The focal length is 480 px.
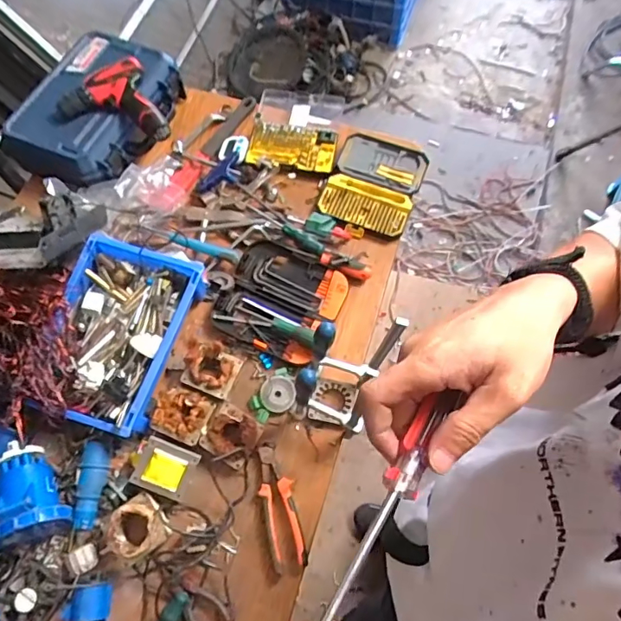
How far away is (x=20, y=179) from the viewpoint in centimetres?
122.2

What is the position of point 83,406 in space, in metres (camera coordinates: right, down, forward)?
(-0.365, 0.155, 0.779)

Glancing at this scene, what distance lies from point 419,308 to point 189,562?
124.1 cm

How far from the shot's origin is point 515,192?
213.2 cm

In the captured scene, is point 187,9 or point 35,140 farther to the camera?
point 187,9

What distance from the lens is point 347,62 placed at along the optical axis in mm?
2492

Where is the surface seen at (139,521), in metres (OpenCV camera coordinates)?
(-0.270, 0.333, 0.767)

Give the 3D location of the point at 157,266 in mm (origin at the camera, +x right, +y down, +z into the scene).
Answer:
(-275, -79, 871)

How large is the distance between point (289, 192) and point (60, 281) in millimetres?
491

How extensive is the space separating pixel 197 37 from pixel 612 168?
197.2 cm

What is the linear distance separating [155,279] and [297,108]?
22.36 inches

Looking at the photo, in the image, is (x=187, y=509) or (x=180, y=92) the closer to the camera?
(x=187, y=509)

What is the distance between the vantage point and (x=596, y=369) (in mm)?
421

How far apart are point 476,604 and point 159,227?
32.74 inches

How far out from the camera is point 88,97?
0.994m

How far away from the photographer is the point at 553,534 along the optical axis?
1.042 ft

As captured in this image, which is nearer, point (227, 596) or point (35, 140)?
point (227, 596)

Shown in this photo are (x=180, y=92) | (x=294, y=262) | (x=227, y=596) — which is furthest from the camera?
(x=180, y=92)

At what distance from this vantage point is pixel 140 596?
74.7cm

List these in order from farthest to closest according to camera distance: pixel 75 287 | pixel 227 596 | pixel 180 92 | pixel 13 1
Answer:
pixel 13 1, pixel 180 92, pixel 75 287, pixel 227 596

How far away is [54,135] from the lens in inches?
38.34

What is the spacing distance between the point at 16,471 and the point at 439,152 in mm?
2036

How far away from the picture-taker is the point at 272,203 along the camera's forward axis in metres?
1.041
